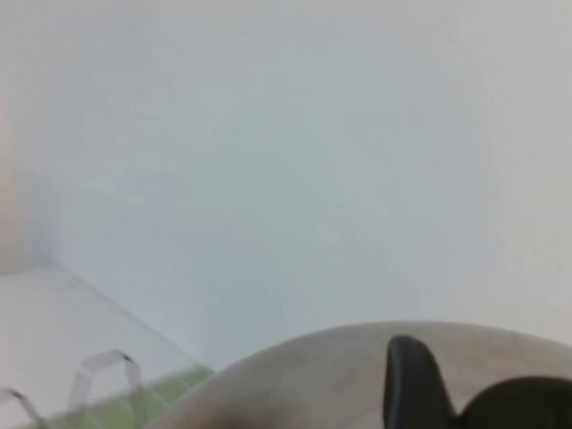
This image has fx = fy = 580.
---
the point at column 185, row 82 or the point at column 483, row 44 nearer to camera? the point at column 483, row 44
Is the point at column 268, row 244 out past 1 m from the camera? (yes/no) no
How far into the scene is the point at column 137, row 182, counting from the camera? 0.812 m
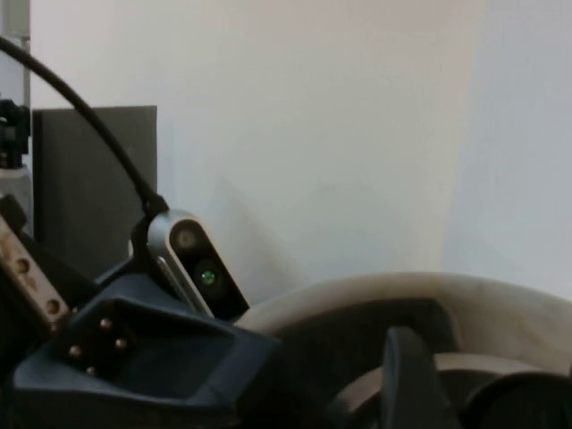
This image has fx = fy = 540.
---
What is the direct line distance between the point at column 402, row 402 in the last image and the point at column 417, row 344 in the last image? 0.022 m
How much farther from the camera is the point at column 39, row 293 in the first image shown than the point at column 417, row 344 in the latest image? 0.918 m
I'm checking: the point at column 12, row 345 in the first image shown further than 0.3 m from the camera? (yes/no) yes
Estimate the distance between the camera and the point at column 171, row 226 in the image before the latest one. 0.766 m
